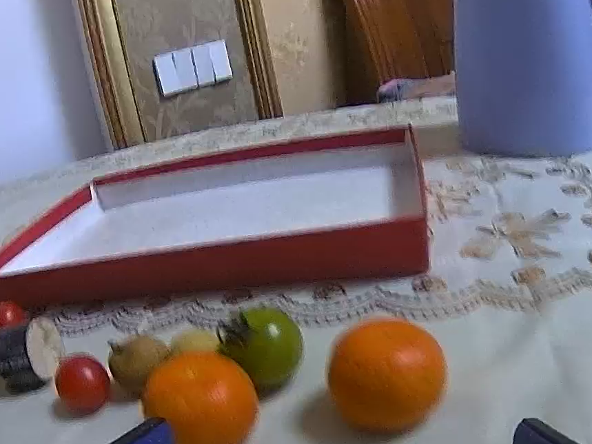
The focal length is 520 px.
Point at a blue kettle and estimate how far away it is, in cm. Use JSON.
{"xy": [536, 76], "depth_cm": 39.8}
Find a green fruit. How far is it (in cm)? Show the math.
Pixel: (264, 340)
Endpoints: (234, 315), (293, 372)
Apparent span = √((293 − 234)² + (372 − 315)²) = 82 px
Real span ≈ 3.3 cm
Distance = focal length × real span / apparent span = 520 × 3.3 / 82 = 20.9 cm
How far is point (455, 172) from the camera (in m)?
0.411
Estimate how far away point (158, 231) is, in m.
0.402
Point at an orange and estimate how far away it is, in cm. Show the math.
Pixel: (386, 369)
Endpoints: (328, 375), (446, 375)
Apparent span = 446 − 328 = 118 px
Real span ≈ 4.2 cm
Distance = focal length × real span / apparent span = 520 × 4.2 / 118 = 18.5 cm
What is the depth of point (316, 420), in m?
0.196
